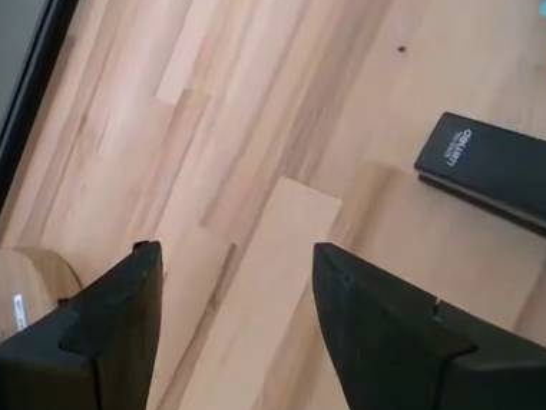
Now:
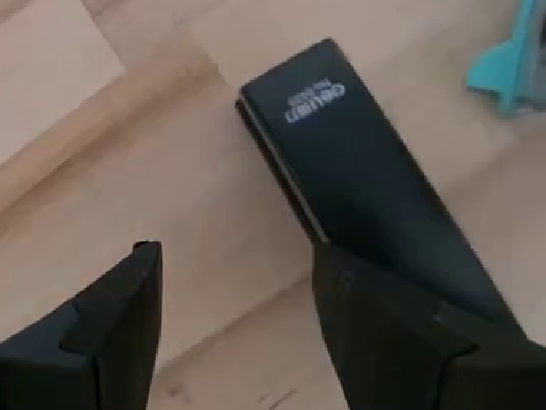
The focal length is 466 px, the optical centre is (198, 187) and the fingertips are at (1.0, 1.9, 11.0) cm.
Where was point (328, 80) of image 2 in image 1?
[459, 132]
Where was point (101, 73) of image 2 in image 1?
[329, 211]
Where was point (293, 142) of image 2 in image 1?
[462, 174]
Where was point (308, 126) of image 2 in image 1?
[465, 161]
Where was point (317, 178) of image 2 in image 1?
[504, 187]
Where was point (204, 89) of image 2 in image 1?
[394, 183]
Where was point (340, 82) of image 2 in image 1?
[466, 128]
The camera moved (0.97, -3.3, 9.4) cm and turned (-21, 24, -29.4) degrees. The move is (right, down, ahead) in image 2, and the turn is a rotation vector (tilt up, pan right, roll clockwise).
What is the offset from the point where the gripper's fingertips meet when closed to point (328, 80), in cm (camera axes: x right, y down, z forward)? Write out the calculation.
Same point in image 1: (459, 132)
Lens distortion: small
Corrected for the turn = (459, 132) rotated by (21, -24, 29.4) degrees = (291, 54)
Disparity in x = 291 - 328 = -37 px
Pixels from centre = 291 - 198 = 93 px
Depth = (focal length * move right - pixels from centre * move ahead) / disparity = (466 * 0.97 - 93 * 9.4) / (-37) = (452.02 - 874.2) / (-37) = -422.18 / (-37) = 11.4 cm
Right of the camera = (x - centre x) * depth / focal length = (328 - 198) * 11.4 / 466 = 3.2 cm
Down from the camera = (y - centre y) * depth / focal length = (80 - 187) * 11.4 / 466 = -2.6 cm
Offset = (right, down, depth) - fingertips = (3.2, -2.6, 11.4) - (1.0, 1.9, 11.0) = (2.2, -4.5, 0.4) cm
Between the fingers? no
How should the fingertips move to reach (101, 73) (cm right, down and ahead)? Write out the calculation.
Same point in image 1: (329, 211)
Lens distortion: small
Corrected for the turn = (329, 211) rotated by (21, -24, 29.4) degrees = (153, 55)
Disparity in x = 153 - 101 = 52 px
Pixels from centre = 153 - 198 = -45 px
Depth = (focal length * move right - pixels from centre * move ahead) / disparity = (466 * 0.97 - (-45) * 9.4) / 52 = (452.02 - (-423)) / 52 = 875.02 / 52 = 16.8 cm
Right of the camera = (x - centre x) * depth / focal length = (101 - 198) * 16.8 / 466 = -3.5 cm
Down from the camera = (y - centre y) * depth / focal length = (73 - 187) * 16.8 / 466 = -4.1 cm
Offset = (right, down, depth) - fingertips = (-3.5, -4.1, 16.8) - (1.0, 1.9, 11.0) = (-4.5, -6.0, 5.8) cm
Between the fingers? no
